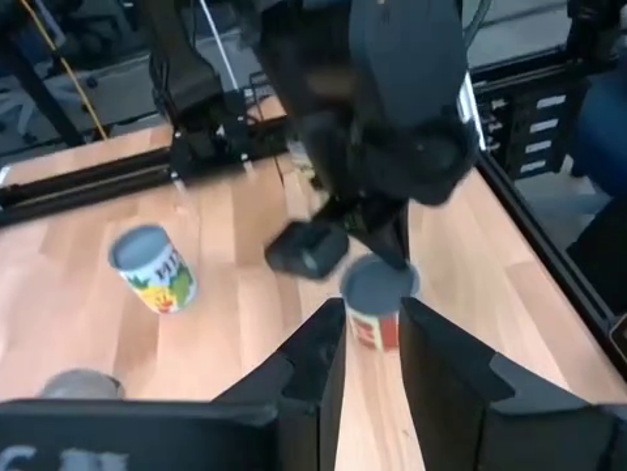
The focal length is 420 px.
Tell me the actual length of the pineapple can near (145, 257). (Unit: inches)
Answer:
4.1 in
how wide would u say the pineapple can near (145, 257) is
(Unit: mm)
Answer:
58 mm
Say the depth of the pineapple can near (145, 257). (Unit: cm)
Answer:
43.5 cm
